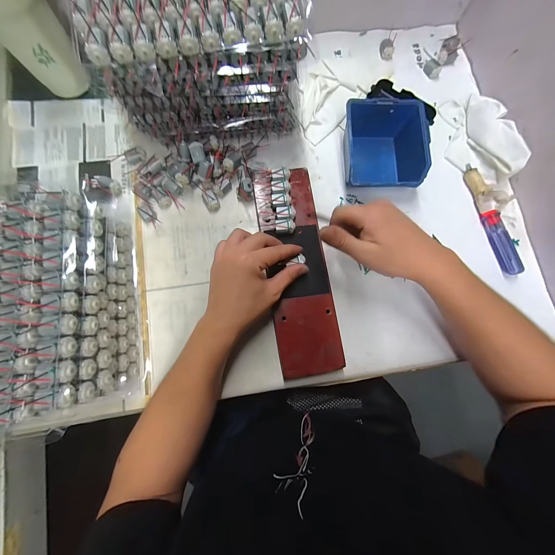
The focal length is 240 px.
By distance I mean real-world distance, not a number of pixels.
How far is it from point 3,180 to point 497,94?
79.6cm

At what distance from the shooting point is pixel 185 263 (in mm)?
361

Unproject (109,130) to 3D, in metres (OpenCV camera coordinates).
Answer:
(-0.269, -0.235, 0.389)

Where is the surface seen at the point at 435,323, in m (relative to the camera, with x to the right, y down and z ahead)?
(0.229, 0.066, 0.353)

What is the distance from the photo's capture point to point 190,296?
1.155 feet

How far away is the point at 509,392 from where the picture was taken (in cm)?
28.1

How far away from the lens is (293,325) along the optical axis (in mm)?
325

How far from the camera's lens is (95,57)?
239mm

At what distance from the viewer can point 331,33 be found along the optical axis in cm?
44.1

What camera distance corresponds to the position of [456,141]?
1.334 feet

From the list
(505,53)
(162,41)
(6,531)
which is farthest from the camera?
(505,53)

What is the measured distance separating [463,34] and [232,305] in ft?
2.052

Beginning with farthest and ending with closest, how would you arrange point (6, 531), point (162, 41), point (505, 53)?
point (505, 53), point (6, 531), point (162, 41)

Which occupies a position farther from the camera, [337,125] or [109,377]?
[337,125]

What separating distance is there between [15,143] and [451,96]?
2.341ft

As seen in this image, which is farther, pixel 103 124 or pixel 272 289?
pixel 103 124

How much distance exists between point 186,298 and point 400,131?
41.3 cm

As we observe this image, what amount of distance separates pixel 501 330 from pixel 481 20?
20.23 inches

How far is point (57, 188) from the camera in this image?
366 mm

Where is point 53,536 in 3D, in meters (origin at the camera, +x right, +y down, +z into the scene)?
(-0.322, 0.371, 0.349)

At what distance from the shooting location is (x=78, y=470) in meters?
0.390

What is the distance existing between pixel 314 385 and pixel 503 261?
0.340m
